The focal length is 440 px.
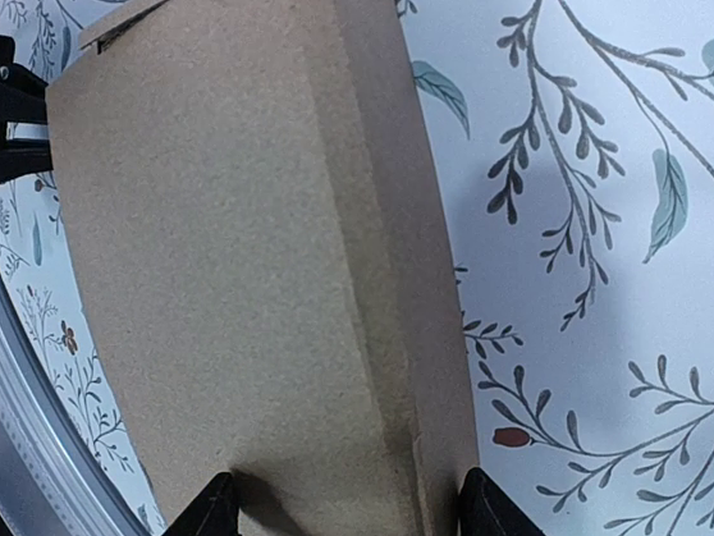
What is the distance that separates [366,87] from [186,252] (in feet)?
0.15

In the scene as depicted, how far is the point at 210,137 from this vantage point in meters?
0.07

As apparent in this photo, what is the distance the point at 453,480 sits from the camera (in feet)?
0.29

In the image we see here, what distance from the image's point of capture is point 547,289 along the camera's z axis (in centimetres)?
10.5

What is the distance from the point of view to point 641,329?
9.7 cm

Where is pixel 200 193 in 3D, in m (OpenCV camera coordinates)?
(-0.029, -0.014, 0.077)

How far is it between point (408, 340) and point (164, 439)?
2.86 inches

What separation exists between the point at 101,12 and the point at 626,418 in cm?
25.1

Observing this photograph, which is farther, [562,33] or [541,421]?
[541,421]

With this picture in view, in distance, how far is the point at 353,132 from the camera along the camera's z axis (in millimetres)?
64

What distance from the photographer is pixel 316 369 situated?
74 mm

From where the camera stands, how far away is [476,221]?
0.11m

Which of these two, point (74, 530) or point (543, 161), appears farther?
point (74, 530)

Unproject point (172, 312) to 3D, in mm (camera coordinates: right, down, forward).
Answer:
(-39, 10, 87)

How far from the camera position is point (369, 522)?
0.08 meters

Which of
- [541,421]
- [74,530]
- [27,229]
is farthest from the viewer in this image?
[74,530]

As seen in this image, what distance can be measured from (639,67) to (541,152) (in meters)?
0.04
